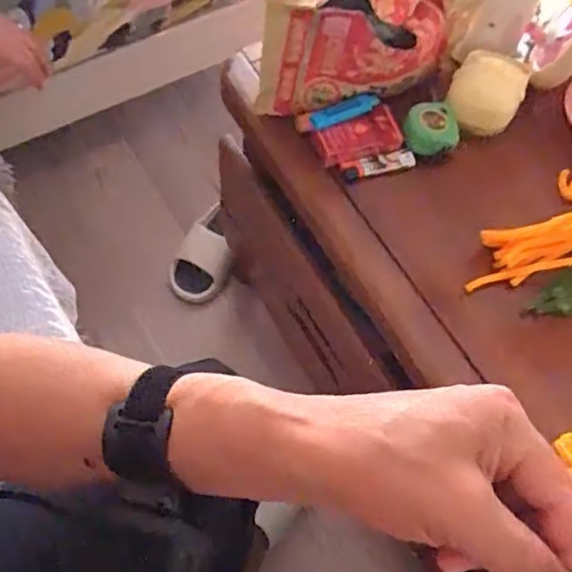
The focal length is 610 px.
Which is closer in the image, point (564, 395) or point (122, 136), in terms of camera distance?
point (564, 395)

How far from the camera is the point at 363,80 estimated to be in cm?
73.0

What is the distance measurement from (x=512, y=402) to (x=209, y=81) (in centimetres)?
117.6

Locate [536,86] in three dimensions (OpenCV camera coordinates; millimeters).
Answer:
(282, -220, 773)

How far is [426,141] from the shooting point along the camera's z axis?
28.27 inches

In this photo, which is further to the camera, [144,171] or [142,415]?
[144,171]

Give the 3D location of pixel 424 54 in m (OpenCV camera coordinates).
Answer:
(0.148, -0.248, 0.735)

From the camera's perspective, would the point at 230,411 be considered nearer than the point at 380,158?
Yes

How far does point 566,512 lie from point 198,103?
1.230 metres

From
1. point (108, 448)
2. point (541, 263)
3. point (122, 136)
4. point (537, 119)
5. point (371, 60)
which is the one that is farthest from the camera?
point (122, 136)

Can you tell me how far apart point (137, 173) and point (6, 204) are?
2.358ft

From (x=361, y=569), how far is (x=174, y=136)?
981 mm

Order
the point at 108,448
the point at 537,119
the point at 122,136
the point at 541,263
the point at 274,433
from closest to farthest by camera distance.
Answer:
the point at 274,433 → the point at 108,448 → the point at 541,263 → the point at 537,119 → the point at 122,136

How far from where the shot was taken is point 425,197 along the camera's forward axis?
32.26 inches

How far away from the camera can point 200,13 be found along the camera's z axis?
1.253m

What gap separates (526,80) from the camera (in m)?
0.768

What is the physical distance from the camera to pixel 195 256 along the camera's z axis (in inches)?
44.68

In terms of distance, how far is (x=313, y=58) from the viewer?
0.697 m

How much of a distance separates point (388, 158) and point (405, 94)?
0.394ft

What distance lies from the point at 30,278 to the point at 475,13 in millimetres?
579

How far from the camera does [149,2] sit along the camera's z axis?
1.184 m

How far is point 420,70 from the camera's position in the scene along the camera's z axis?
0.757 m

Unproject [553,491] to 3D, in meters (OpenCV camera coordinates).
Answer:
(0.111, 0.087, 0.255)
